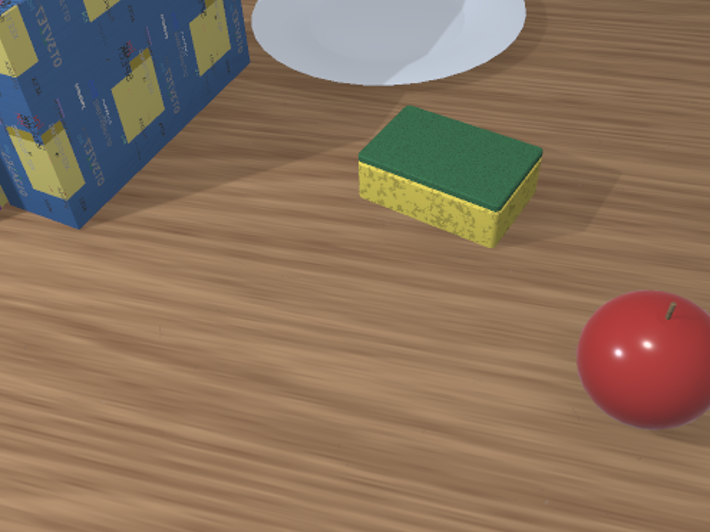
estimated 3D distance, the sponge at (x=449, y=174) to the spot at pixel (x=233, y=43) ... 0.251 m
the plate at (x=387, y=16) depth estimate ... 0.711 m
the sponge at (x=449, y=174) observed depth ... 0.496 m
